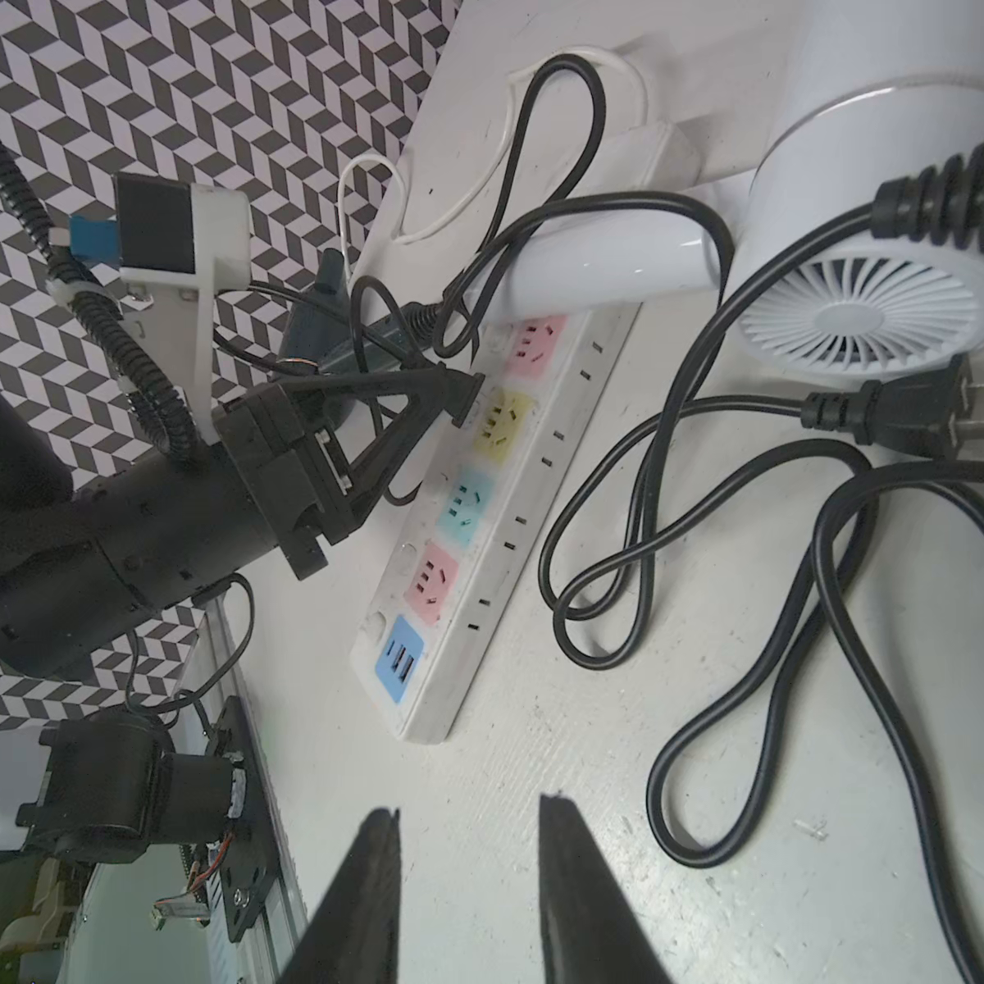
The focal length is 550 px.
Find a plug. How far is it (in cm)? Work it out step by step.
Location: (910, 415)
Edges: (915, 375), (937, 458)
Apparent size = sqrt((937 - 915)^2 + (458 - 375)^2) = 86 px
Actual size ≈ 2.2 cm
Depth = focal length * actual size / apparent size = 550 * 2.2 / 86 = 14.1 cm
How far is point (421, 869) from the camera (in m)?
0.260
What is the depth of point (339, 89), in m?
0.590
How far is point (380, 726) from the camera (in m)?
0.315
